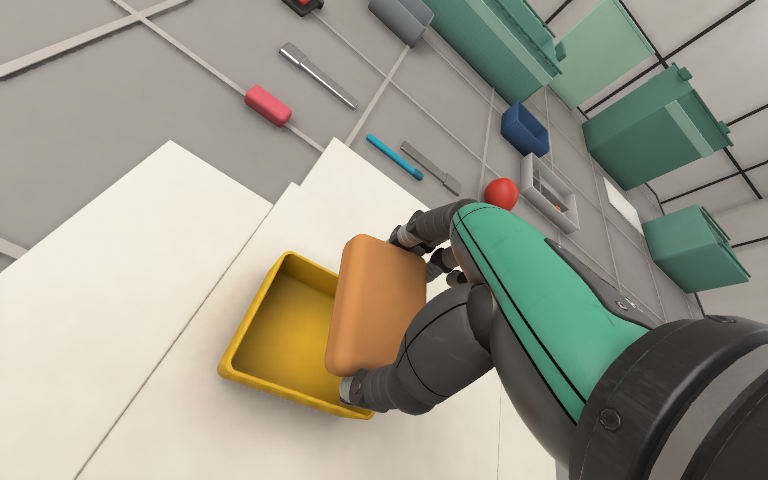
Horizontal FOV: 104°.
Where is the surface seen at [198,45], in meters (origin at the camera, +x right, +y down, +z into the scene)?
(-0.215, -0.226, 0.348)

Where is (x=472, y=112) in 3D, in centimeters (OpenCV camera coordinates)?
(20.4, -29.4, 69.1)

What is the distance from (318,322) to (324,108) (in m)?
0.298

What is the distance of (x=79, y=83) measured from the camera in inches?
10.36

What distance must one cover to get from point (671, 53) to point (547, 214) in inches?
68.41

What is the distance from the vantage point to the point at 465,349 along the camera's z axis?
3.66 inches

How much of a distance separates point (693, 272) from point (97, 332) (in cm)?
146.8

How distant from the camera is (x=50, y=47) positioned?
0.258 metres

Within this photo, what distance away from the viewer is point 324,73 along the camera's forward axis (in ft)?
1.447

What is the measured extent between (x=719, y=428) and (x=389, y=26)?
0.743m

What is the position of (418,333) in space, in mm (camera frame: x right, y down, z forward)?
(12, 32, 104)

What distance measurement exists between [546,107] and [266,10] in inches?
37.41

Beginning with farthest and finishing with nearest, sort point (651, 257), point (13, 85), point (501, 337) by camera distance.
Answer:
point (651, 257), point (13, 85), point (501, 337)

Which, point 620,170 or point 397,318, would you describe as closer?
point 397,318

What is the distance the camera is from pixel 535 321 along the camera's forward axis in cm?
7.6

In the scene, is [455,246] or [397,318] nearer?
[455,246]

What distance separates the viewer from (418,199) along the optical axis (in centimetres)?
45.9

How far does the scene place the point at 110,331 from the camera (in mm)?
209

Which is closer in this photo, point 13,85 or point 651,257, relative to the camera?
point 13,85

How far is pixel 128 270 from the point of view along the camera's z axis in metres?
0.228

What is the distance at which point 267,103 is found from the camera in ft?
1.138

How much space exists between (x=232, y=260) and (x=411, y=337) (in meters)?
0.222

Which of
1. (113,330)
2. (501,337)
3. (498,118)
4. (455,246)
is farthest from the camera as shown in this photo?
(498,118)
